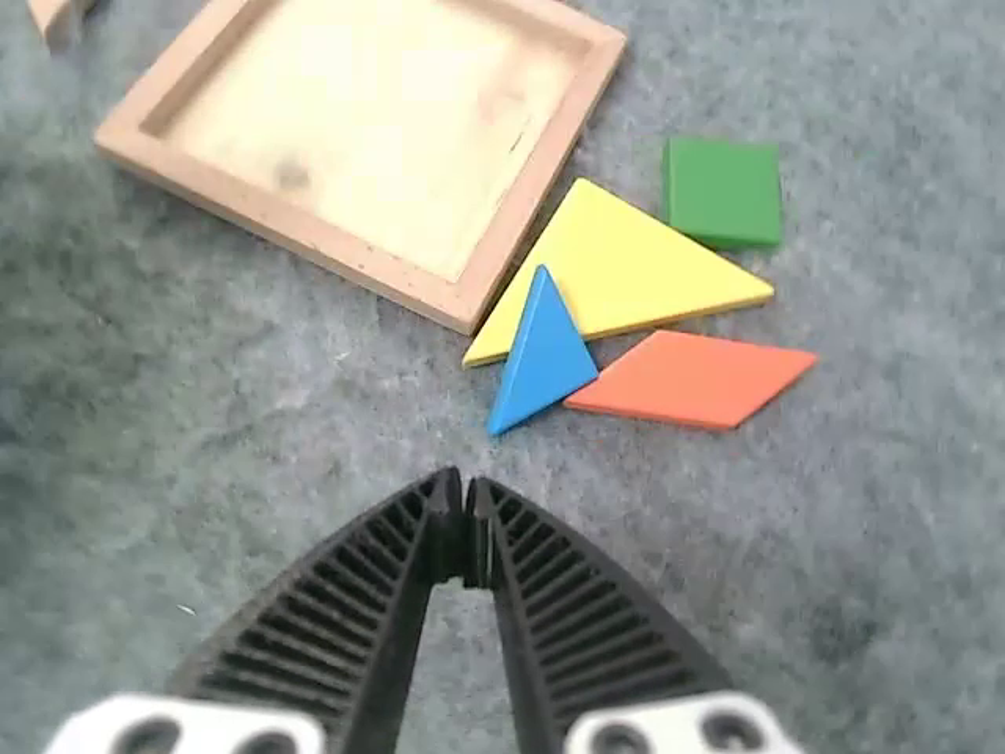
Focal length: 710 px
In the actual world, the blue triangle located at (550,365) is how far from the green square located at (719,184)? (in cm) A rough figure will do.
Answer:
Approximately 8 centimetres.
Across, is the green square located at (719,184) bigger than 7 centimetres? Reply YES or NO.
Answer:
NO.
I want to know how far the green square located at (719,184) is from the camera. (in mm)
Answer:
224 millimetres.
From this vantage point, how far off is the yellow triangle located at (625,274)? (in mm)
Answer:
The yellow triangle located at (625,274) sits about 210 millimetres away.
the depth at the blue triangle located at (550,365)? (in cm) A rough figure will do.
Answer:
About 20 centimetres from the camera.
